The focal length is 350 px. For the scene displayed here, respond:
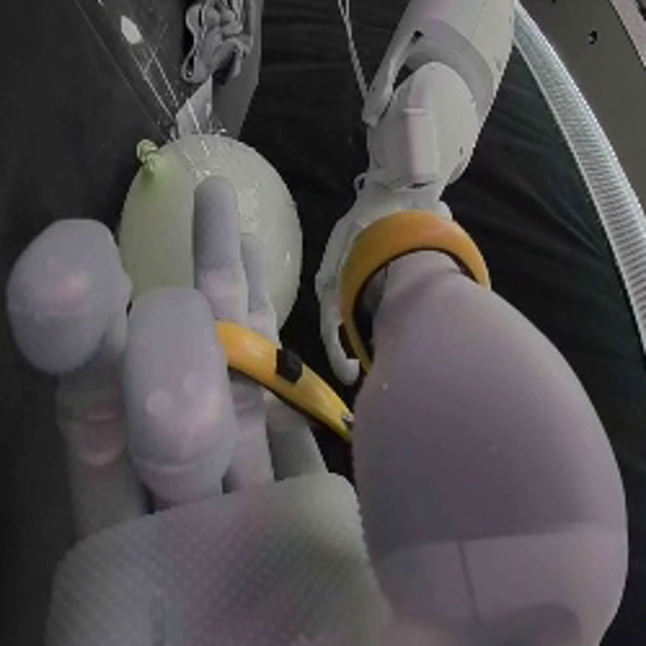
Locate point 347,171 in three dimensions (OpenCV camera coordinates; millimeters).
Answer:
(78, -393, 1089)

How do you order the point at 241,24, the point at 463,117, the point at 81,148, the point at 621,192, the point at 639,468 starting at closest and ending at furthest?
1. the point at 81,148
2. the point at 463,117
3. the point at 241,24
4. the point at 639,468
5. the point at 621,192

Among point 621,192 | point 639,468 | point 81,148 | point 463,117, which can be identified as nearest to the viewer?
point 81,148

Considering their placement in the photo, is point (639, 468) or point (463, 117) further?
point (639, 468)

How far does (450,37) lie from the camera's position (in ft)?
0.828

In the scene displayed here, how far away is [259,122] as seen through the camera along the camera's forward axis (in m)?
1.103

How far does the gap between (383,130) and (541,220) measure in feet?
4.378

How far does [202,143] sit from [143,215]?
6.2 cm

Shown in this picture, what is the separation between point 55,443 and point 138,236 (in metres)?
0.134

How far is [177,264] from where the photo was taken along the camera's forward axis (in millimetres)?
226

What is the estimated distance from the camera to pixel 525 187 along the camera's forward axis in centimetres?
131.0

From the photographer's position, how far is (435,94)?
24.2cm

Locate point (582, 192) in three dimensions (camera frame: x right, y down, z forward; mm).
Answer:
(1327, -531, 1433)

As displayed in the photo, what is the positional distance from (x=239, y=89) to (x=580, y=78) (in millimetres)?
1956

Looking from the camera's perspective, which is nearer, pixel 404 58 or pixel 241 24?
pixel 404 58

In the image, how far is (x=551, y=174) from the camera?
1412 millimetres

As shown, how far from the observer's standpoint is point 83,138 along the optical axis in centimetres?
19.8

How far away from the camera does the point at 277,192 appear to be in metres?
0.271

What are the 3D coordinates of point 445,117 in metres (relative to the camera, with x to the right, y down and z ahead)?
(0.096, -0.129, 0.245)

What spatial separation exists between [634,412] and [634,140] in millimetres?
1005

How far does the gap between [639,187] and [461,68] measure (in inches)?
63.29

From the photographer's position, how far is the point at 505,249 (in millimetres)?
1137

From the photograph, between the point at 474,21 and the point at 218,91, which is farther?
the point at 218,91
